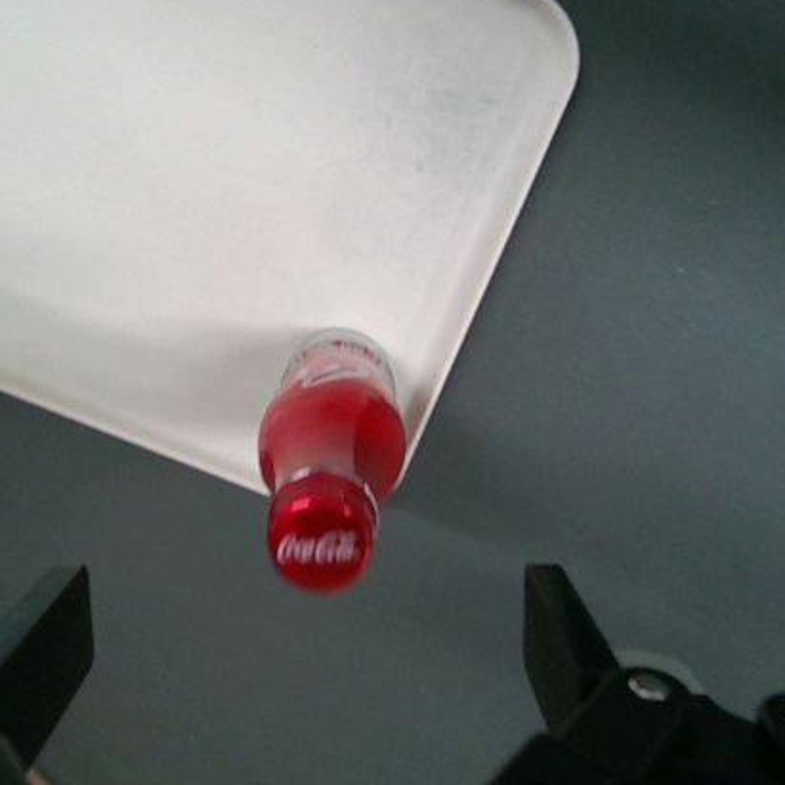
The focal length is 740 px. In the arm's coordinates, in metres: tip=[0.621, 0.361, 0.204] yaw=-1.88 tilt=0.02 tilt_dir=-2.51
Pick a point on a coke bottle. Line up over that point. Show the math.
Coke bottle: at (325, 480)
Going straight down, the gripper lands at: (307, 497)
Gap right in the picture: about 0.004 m
Gap up in the picture: about 0.002 m
Picture right, in the arm's axes = (cos(yaw), sin(yaw)) = (cos(-1.88), sin(-1.88)) = (-0.304, -0.953)
Picture up, in the arm's axes = (-sin(yaw), cos(yaw)) = (0.953, -0.304)
Move = gap right * picture right + gap up * picture up = 0.004 * (-0.304, -0.953) + 0.002 * (0.953, -0.304) = (0.001, -0.004) m
Goal = tip + move = (0.621, 0.361) + (0.001, -0.004) = (0.622, 0.357) m
Distance to move = sqrt(0.001^2 + (-0.004)^2) = 0.004 m
Already lined up (within 0.02 m)? 0.004 < 0.02, so yes
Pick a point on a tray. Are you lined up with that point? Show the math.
Tray: at (12, 117)
Going straight down, the gripper lands at: (307, 497)
Gap right in the picture: about -0.140 m
Gap up in the picture: about 0.127 m
Picture right, in the arm's axes = (cos(yaw), sin(yaw)) = (cos(-1.88), sin(-1.88)) = (-0.304, -0.953)
Picture up, in the arm's axes = (-sin(yaw), cos(yaw)) = (0.953, -0.304)
Move = gap right * picture right + gap up * picture up = -0.140 * (-0.304, -0.953) + 0.127 * (0.953, -0.304) = (0.164, 0.095) m
Goal = tip + move = (0.621, 0.361) + (0.164, 0.095) = (0.785, 0.456) m
Distance to move = sqrt(0.164^2 + 0.095^2) = 0.190 m
Lined up (within 0.02 m)? 0.190 >= 0.02, so no
